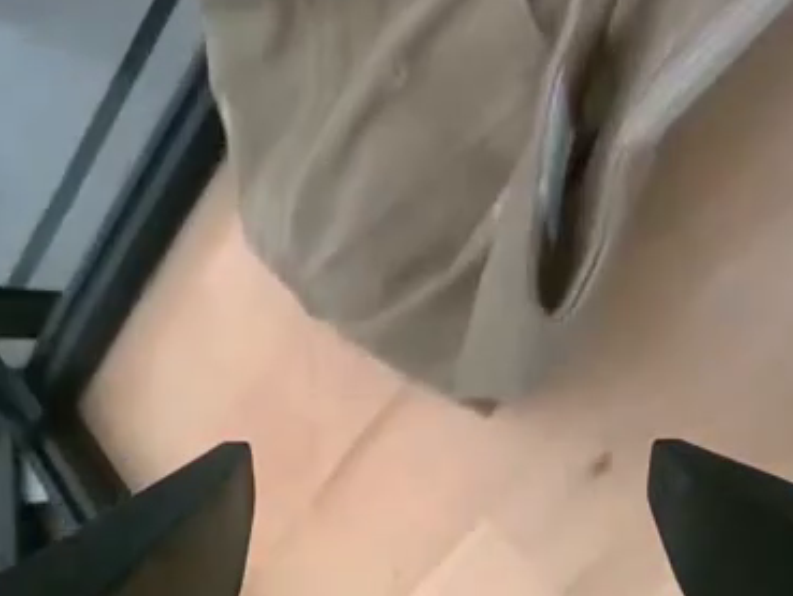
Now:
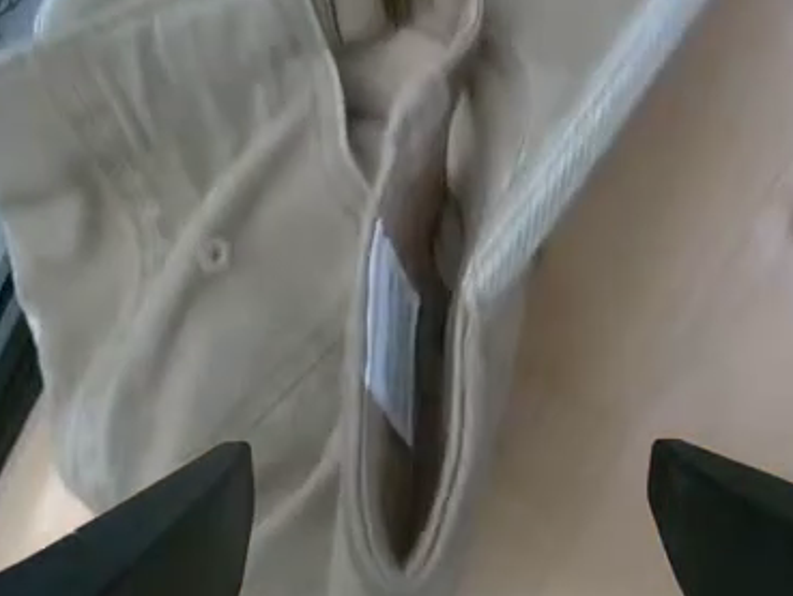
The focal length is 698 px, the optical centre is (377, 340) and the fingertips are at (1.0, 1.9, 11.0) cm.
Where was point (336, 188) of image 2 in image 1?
[509, 29]
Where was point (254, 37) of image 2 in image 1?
out of view
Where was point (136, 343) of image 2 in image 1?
[324, 141]
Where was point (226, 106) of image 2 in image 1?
out of view
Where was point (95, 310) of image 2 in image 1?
[277, 107]
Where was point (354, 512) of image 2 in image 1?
[513, 270]
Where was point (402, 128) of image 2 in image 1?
out of view
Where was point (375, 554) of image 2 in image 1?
[529, 299]
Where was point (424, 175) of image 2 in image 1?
[594, 32]
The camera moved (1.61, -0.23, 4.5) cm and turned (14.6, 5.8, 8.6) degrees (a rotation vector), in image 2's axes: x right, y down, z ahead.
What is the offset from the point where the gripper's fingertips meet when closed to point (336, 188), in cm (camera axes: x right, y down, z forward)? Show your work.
Match in image 1: (509, 29)
Lens distortion: small
Without the rotation = (509, 29) rotated by (-14.6, -5.8, -8.6) degrees = (399, 216)
Parallax in x = 399 − 336 = 63 px
Pixels from centre = 399 − 377 = 22 px
Depth = (focal length × move right − pixels from centre × move ahead) ÷ parallax = (698 × 1.61 − 22 × 4.5) ÷ 63 = (1123.78 − 99) ÷ 63 = 1024.78 ÷ 63 = 16.3 cm
Right of the camera = (x − centre x) × depth ÷ focal length = (336 − 377) × 16.3 ÷ 698 = -1.0 cm
Down from the camera = (y − centre y) × depth ÷ focal length = (188 − 340) × 16.3 ÷ 698 = -3.5 cm
From the fingertips = (right, down, depth) − fingertips = (-1.0, -3.5, 16.3) − (1.0, 1.9, 11.0) = (-2.0, -5.4, 5.3) cm
Between the fingers? no
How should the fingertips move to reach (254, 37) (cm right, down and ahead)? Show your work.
Match in image 1: out of view, so can't triangulate
Estimated depth ≈ 17.0 cm
Right of the camera = (x − centre x) × depth ÷ focal length = (254 − 377) × 17.0 ÷ 698 = -3.0 cm
Down from the camera = (y − centre y) × depth ÷ focal length = (37 − 340) × 17.0 ÷ 698 = -7.4 cm
From the fingertips = (right, down, depth) − fingertips = (-3.0, -7.4, 17.0) − (1.0, 1.9, 11.0) = (-4.0, -9.3, 6.0) cm
Between the fingers? no
